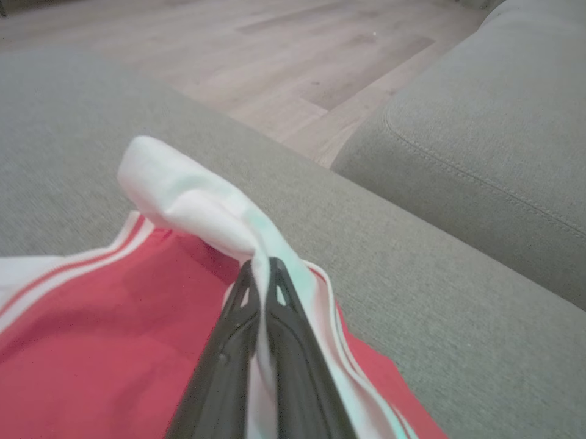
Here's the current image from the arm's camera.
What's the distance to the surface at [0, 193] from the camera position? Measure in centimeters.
15.3 cm
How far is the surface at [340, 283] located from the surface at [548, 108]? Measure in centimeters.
41.3 cm
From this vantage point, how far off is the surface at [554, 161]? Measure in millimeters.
345 mm
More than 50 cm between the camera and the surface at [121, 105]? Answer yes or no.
no
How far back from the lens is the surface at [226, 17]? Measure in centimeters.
156.1 cm
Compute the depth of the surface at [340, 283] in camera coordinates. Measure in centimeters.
15.5 cm
